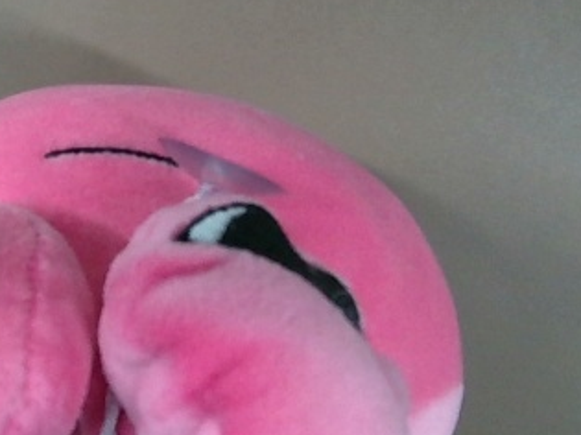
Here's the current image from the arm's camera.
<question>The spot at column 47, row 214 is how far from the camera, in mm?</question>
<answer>Somewhere near 142 mm.</answer>
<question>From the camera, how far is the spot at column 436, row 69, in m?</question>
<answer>Maybe 0.312 m.</answer>
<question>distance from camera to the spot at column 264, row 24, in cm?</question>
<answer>Close to 30.1 cm.</answer>
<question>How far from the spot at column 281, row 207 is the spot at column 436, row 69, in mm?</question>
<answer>Roughly 174 mm in a straight line.</answer>
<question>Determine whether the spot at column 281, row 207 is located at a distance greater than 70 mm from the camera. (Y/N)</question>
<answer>Y</answer>
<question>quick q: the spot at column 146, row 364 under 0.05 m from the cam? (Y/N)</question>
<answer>N</answer>
